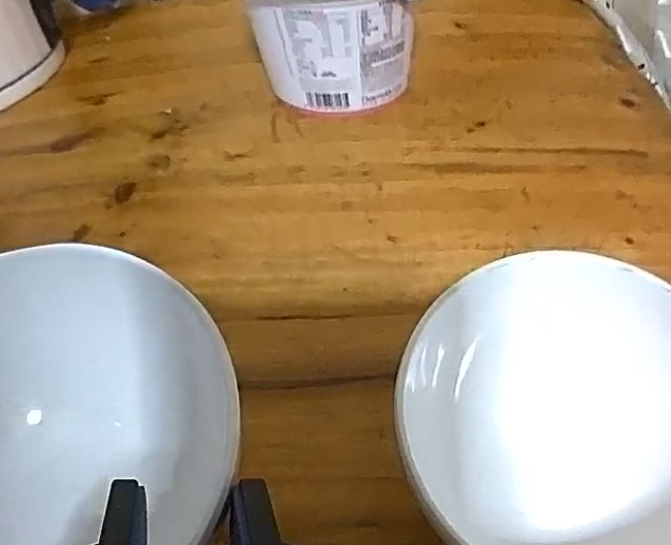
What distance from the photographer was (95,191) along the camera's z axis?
33.7 centimetres

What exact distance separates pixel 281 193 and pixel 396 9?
120mm

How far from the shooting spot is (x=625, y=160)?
33.4 centimetres

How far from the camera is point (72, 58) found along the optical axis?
1.535 feet

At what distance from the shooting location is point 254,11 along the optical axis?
33.2 cm

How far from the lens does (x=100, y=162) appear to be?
0.356 meters

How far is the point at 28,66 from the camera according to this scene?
1.390 ft

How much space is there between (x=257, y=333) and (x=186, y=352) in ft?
0.386

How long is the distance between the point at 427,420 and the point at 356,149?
0.208 metres

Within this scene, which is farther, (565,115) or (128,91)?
(128,91)

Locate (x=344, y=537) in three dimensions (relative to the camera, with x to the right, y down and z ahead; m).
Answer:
(0.006, 0.088, 0.201)

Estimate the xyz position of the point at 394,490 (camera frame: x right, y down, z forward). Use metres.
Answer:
(0.023, 0.074, 0.212)

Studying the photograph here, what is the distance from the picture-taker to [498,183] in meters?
0.322

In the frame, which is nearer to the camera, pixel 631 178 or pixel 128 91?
pixel 631 178

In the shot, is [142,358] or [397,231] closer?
[142,358]

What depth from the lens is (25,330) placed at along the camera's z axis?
158 millimetres

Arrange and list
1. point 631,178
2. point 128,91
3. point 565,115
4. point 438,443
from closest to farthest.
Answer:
point 438,443, point 631,178, point 565,115, point 128,91

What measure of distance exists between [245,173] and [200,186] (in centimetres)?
2.5

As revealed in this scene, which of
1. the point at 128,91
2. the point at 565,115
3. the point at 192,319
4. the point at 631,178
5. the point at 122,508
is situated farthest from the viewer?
the point at 128,91

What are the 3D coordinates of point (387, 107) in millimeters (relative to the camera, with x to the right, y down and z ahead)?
(34, -98, 374)

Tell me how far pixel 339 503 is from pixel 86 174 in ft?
0.804

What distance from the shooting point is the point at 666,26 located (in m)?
0.555

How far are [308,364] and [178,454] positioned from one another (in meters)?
0.107
